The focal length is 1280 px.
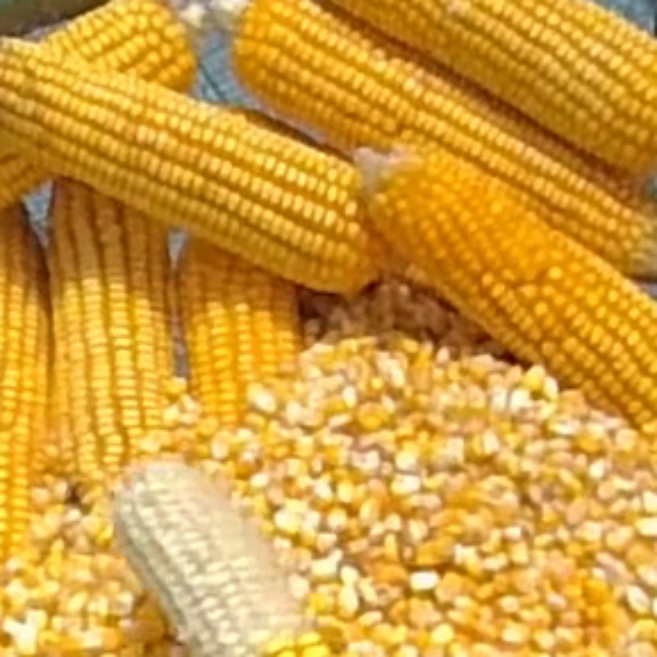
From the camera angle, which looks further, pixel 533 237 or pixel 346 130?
pixel 346 130

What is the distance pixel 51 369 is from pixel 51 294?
3.8 cm

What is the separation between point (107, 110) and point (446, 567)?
228mm

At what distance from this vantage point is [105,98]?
0.52 m

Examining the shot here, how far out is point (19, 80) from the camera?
0.52m

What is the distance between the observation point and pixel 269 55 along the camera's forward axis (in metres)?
0.58

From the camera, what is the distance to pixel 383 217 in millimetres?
520

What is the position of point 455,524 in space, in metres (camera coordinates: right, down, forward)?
(0.049, 0.075, 0.490)

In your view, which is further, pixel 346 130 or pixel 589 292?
pixel 346 130

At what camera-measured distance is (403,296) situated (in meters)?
0.59

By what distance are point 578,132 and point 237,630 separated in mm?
275

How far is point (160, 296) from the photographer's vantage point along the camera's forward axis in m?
0.58

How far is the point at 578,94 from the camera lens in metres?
0.54

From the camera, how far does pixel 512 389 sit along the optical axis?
0.52m

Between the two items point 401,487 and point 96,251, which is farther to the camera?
point 96,251

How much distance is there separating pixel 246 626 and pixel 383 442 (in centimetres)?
14.6

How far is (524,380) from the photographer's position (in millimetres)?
529

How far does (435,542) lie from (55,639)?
0.487 ft

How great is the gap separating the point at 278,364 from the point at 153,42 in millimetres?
156

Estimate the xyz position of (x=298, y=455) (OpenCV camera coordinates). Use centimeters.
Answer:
(-1.2, 5.1, 50.8)

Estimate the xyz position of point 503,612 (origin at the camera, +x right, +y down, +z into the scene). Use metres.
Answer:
(0.067, 0.109, 0.487)
